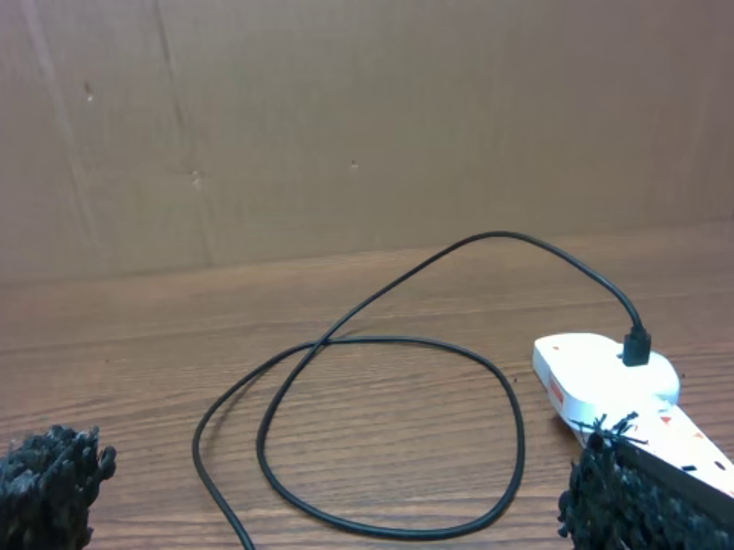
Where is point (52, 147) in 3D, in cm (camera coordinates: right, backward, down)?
(-37.2, -56.4, -15.1)

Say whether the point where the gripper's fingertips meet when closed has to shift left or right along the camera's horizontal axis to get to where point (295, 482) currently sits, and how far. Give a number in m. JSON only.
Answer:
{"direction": "left", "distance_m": 0.041}

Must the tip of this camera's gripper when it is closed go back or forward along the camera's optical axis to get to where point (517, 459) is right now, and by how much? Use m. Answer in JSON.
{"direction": "forward", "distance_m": 0.226}

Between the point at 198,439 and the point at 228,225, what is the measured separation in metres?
0.325

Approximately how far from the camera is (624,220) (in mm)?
634

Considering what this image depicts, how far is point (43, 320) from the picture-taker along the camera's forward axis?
54.3 centimetres

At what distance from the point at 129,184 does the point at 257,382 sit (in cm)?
33.1

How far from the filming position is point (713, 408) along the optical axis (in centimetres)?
34.9

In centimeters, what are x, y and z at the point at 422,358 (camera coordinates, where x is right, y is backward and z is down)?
(4.7, -42.9, 7.1)

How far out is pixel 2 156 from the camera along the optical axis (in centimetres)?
56.6

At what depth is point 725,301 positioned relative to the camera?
0.468m

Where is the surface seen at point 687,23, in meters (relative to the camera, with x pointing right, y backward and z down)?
(0.338, -0.537, -0.266)

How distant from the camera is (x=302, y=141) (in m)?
0.575

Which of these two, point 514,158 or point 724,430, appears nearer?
point 724,430

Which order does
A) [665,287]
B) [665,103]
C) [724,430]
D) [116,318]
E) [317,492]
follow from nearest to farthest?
1. [317,492]
2. [724,430]
3. [665,287]
4. [116,318]
5. [665,103]

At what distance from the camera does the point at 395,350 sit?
0.441 m

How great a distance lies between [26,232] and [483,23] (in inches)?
23.73

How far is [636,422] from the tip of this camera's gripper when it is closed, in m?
0.262

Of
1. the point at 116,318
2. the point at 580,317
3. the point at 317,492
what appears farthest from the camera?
the point at 116,318

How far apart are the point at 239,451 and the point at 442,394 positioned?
15.6 cm

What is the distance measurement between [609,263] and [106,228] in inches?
23.58

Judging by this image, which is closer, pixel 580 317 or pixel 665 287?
pixel 580 317

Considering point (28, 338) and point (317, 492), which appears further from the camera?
point (28, 338)

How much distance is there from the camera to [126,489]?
322mm

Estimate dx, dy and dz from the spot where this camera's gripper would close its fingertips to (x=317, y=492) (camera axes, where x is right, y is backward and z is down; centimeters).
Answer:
(-2.6, -21.5, 10.2)

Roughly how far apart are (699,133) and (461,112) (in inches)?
11.02

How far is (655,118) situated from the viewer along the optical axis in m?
0.580
